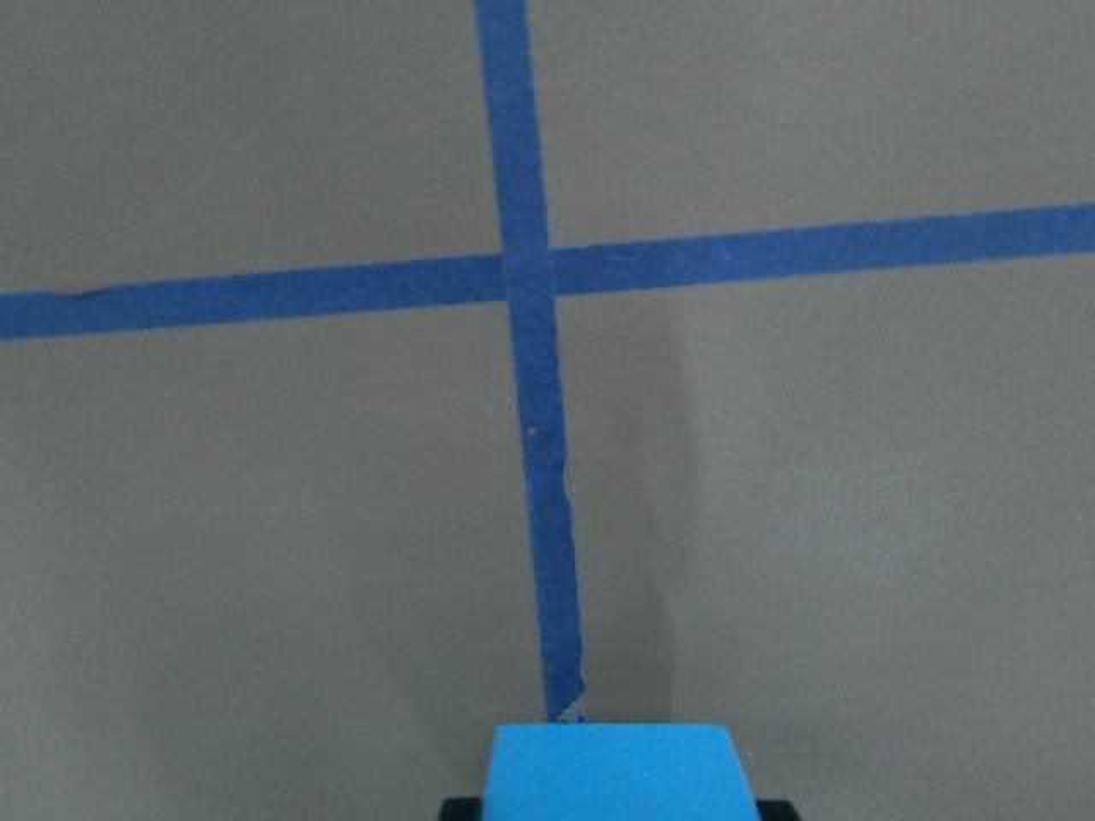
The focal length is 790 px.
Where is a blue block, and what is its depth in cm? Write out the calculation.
Location: (553, 770)
Endpoints: (490, 772), (743, 772)
Apparent size = 743 − 490 = 253 px
True size ≈ 4.8 cm
Depth = focal length × true size ÷ apparent size = 790 × 4.8 ÷ 253 = 15.0 cm
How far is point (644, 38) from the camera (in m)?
0.156
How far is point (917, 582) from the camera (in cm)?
18.2
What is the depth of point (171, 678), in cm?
19.0
